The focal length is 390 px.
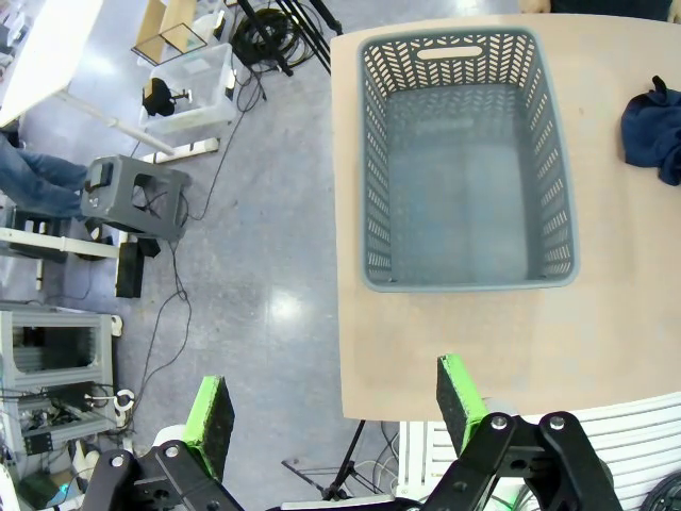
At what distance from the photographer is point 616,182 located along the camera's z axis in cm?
42.3

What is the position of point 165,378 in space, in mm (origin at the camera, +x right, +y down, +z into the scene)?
(-837, 577, 1671)

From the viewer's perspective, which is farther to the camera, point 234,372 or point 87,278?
point 87,278

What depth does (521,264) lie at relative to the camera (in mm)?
455

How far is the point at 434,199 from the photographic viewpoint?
0.50 meters

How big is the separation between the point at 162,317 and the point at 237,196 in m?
0.70

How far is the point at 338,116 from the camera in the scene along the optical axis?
1.824 ft

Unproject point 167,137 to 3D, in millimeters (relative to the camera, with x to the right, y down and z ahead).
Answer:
(-905, -639, 1832)

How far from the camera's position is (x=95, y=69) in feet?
7.65

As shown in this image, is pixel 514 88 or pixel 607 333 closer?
pixel 607 333

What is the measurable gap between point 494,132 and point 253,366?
4.390 feet

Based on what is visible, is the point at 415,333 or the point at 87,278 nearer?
the point at 415,333

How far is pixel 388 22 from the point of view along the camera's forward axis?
149.3 cm

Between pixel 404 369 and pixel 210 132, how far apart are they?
1.63 metres

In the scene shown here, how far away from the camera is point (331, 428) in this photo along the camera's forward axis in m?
1.39

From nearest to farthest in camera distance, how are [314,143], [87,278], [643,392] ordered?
[643,392], [314,143], [87,278]

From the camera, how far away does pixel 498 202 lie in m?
0.47

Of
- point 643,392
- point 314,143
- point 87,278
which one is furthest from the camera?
point 87,278

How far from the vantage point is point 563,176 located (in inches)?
13.43

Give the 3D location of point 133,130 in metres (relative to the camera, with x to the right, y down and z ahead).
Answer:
(-0.898, -0.561, 1.456)

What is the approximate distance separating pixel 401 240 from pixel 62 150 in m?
2.97

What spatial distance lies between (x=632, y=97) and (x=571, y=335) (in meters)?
0.37

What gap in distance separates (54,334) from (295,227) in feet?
5.00
